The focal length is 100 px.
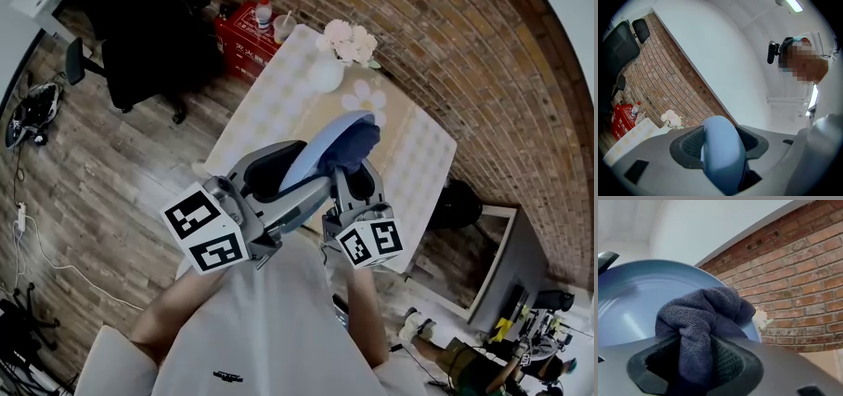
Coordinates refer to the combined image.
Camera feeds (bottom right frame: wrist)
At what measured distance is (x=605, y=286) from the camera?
72 mm

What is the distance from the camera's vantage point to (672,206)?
99.2 centimetres

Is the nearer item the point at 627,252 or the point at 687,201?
the point at 687,201

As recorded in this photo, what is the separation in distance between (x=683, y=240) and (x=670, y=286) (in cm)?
109.0

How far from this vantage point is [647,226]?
1868 mm

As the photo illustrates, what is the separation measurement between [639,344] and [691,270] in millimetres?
125

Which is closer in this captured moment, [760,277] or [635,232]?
[760,277]

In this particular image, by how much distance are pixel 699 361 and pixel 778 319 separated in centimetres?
72.2

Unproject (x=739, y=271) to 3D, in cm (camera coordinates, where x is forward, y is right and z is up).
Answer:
(78.2, 16.3, 20.8)

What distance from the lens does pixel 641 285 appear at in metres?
0.114

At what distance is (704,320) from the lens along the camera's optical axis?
0.310ft

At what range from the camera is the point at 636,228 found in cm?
168.9

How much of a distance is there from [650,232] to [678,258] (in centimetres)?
259.4

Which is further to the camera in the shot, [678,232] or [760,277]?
[678,232]

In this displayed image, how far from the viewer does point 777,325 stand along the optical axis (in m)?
0.669

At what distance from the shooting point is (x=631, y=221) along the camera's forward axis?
4.426ft

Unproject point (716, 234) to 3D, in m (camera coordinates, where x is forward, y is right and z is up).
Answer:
(0.637, -0.009, 0.482)
